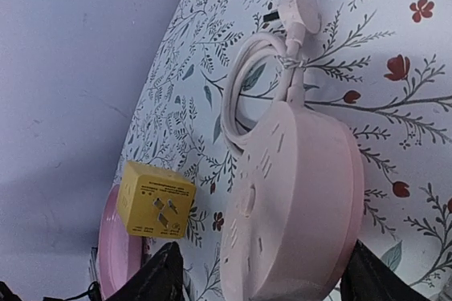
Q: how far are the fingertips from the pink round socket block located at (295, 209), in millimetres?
About 31 mm

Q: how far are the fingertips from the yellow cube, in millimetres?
About 165 mm

